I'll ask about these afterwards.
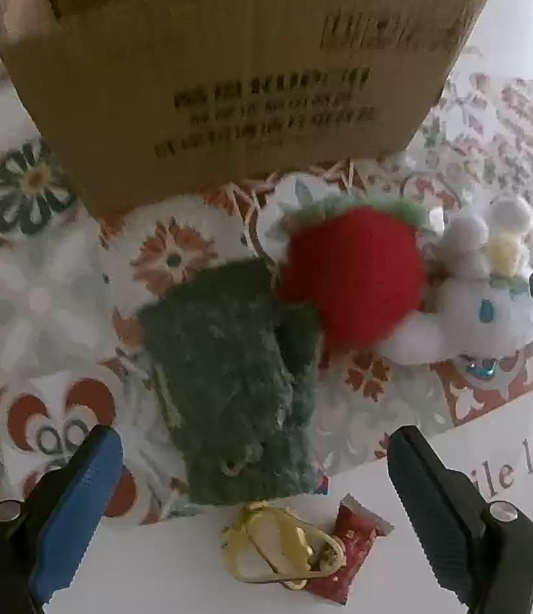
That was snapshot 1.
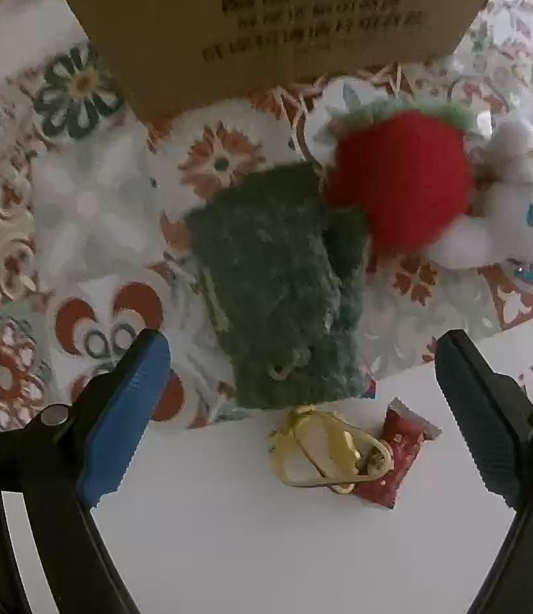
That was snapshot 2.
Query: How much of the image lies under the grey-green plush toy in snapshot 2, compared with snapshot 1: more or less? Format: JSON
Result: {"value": "more"}
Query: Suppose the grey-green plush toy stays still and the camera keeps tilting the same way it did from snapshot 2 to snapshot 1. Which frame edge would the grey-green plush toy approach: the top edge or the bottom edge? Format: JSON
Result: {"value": "the bottom edge"}
